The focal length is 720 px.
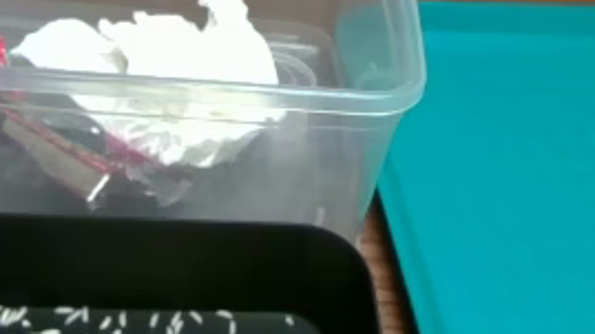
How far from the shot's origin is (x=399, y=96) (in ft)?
0.748

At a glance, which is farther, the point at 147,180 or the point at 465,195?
the point at 465,195

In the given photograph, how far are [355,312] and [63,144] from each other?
0.379ft

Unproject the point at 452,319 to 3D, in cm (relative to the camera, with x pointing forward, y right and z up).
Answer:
(29.4, 6.2, -6.0)

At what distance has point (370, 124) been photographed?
0.231m

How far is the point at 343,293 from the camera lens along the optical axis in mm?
267

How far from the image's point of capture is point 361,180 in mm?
258

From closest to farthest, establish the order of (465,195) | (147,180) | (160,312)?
(147,180) → (160,312) → (465,195)

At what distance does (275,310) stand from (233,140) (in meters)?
0.079

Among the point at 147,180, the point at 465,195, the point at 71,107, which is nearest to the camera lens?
the point at 71,107

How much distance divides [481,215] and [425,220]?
2.7cm

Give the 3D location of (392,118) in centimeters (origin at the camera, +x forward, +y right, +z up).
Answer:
(23.0, 3.1, 1.6)

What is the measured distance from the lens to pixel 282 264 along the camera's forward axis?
0.885 ft

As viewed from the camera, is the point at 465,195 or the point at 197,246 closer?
the point at 197,246

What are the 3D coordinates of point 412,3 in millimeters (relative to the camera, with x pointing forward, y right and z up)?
(270, 44, 63)

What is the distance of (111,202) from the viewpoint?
10.29 inches

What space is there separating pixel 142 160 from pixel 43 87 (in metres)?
0.044

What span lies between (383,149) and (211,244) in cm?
7.1

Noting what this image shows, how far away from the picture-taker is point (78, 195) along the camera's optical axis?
0.259 metres

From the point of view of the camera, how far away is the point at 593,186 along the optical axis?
14.14 inches

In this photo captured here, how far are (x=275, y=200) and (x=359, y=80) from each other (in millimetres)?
80

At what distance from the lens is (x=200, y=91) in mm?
218
